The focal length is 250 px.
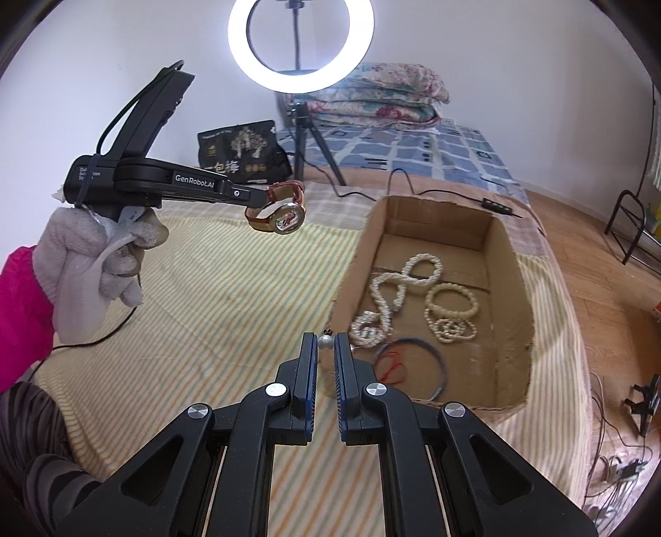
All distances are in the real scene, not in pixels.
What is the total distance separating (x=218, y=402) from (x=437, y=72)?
169.4 cm

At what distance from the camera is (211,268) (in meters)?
0.346

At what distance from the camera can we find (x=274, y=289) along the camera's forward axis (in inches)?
12.05

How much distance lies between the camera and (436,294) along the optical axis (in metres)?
0.272

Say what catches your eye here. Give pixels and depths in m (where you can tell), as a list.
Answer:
- bead bracelet [452,302]
- dark bangle [413,368]
- watch [285,215]: 0.214 m

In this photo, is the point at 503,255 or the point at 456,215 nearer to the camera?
the point at 503,255

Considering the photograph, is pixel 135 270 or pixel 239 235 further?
pixel 239 235

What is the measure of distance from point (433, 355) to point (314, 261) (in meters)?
0.191

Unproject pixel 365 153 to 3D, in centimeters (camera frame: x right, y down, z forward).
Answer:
(12.6, -37.8, 71.9)

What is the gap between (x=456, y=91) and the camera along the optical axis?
104.8cm

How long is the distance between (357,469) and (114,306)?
0.405 metres

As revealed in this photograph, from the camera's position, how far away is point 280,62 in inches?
12.96

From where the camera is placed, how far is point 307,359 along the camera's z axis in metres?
0.096

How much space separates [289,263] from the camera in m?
0.337

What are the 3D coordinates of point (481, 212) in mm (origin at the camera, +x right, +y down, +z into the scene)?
(208, -83, 287)

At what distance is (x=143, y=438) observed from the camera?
0.168 m

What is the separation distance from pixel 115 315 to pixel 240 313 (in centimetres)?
22.5
